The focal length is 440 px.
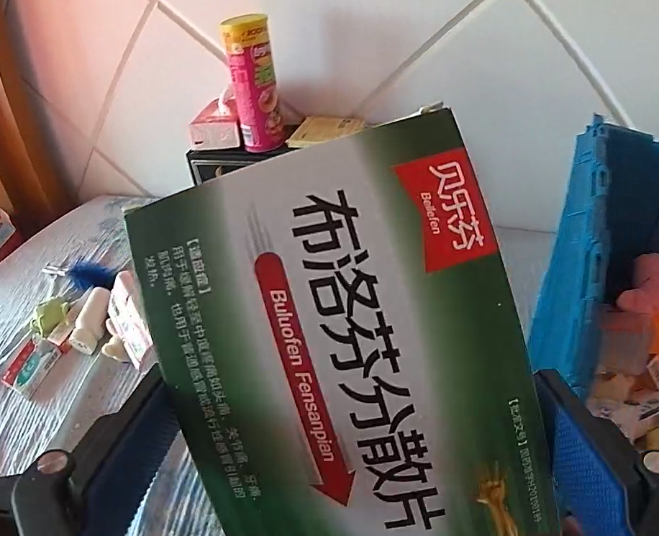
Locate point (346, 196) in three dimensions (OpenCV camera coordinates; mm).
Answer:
(4, -16, 99)

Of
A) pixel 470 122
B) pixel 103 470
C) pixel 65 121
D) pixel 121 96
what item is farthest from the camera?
pixel 65 121

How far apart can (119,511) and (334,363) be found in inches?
2.28

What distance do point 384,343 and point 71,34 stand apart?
39.36 inches

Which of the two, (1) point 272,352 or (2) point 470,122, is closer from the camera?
(1) point 272,352

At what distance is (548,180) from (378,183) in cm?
69.3

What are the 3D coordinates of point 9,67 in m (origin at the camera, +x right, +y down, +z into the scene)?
(-0.749, -0.448, 0.748)

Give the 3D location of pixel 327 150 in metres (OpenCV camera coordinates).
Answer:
(-0.001, -0.027, 0.099)

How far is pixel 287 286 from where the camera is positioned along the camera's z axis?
0.099 meters

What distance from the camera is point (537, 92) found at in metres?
0.585

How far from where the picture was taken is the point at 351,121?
699 mm

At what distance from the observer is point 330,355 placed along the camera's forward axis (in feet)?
0.319

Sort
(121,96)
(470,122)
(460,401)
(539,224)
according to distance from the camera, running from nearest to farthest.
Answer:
1. (460,401)
2. (470,122)
3. (539,224)
4. (121,96)

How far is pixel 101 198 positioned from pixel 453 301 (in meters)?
1.095

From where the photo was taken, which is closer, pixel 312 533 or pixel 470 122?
pixel 312 533

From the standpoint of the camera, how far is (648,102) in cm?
52.3

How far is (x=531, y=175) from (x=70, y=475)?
2.464 feet

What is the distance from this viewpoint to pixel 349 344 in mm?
97

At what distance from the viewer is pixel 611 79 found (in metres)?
0.527

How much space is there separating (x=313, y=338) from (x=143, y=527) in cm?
48.7

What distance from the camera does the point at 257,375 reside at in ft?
0.324

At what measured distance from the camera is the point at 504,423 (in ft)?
0.302

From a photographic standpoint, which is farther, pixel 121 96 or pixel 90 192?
pixel 90 192
